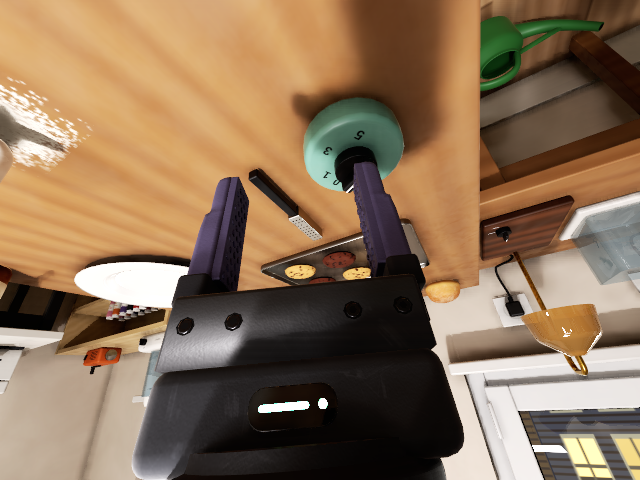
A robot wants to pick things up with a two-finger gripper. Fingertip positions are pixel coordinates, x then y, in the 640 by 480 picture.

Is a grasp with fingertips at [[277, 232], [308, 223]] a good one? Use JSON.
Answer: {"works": false, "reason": "finger_hits_object"}

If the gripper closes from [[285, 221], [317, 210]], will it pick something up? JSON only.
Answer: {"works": true}

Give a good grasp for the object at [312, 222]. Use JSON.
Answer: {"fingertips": [[278, 211], [304, 201]]}

